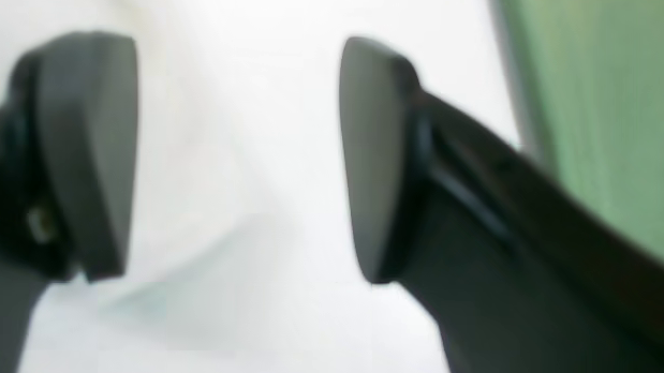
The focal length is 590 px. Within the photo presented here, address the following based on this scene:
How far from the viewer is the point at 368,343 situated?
0.807 feet

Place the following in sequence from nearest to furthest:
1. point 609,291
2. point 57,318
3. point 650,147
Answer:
point 609,291
point 57,318
point 650,147

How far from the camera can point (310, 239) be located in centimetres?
24.1

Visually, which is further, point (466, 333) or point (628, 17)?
point (628, 17)

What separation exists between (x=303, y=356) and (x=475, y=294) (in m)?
0.17

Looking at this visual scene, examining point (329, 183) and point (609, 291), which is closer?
point (609, 291)

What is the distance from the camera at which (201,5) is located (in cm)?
23.2

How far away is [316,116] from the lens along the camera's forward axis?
0.25m

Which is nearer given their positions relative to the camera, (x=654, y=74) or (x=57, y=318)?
(x=57, y=318)

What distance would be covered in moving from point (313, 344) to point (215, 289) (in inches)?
1.74

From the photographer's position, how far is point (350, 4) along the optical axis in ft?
0.84

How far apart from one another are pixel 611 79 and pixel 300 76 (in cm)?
15.2

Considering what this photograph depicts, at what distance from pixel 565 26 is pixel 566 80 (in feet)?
0.09

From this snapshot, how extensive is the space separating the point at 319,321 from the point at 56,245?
16.2cm

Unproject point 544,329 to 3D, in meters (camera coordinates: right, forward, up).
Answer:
(0.022, 0.069, -0.015)

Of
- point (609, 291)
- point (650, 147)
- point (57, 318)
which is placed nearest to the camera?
point (609, 291)

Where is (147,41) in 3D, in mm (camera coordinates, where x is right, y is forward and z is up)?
(-74, 224, 58)

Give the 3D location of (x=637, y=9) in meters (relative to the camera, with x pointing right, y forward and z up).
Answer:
(0.147, 0.307, 0.088)

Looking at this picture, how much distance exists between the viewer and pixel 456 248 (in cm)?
8.3

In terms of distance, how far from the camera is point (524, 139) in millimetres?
280

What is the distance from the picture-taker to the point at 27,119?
0.255 ft

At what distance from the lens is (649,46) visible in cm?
30.6

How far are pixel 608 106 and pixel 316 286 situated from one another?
0.16 m
